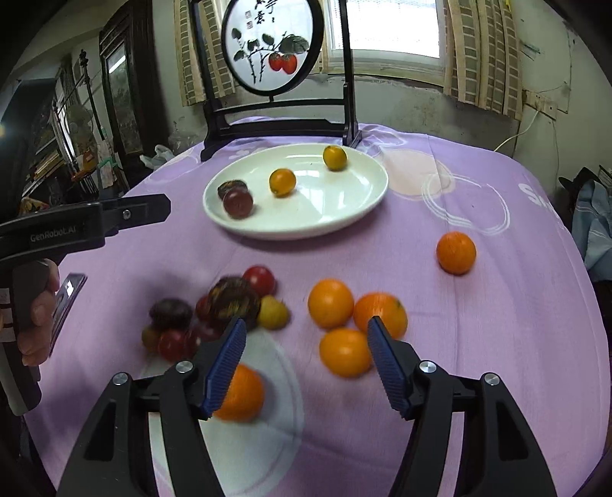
is pixel 165,119 behind pixel 315,327 depth-wise
Yes or no?
Yes.
Along the viewing direction, how far away is pixel 134,170? Round it. Spell it out.
One hundred thirty-five centimetres.
Estimate depth: pixel 175,225. Round it. Spell it out.
Thirty-one centimetres.
Which object has the greater depth, pixel 264,434 or pixel 326,371?
Pixel 326,371.
How far from the camera would you say pixel 112,272 is? Round it. Spell it out.
Twenty-six centimetres.
How far is it from pixel 326,371 over to pixel 165,119? Round it. Spell it out.
One hundred seventy-eight centimetres.
How far do you reckon pixel 175,225 is from pixel 112,272? Round it. Spell it out.
Twelve centimetres.
Estimate, in the real 3D scene, the distance from pixel 315,327 to pixel 264,434. Round it. Spell it out.
Ten centimetres.
